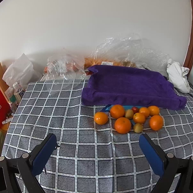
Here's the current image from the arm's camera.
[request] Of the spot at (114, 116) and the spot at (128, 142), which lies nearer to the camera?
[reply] spot at (128, 142)
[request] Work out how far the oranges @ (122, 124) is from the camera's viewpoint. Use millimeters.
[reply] 215
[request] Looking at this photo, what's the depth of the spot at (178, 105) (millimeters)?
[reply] 271
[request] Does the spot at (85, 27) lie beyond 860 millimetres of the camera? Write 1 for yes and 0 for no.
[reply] 0
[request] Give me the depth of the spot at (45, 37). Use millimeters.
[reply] 453
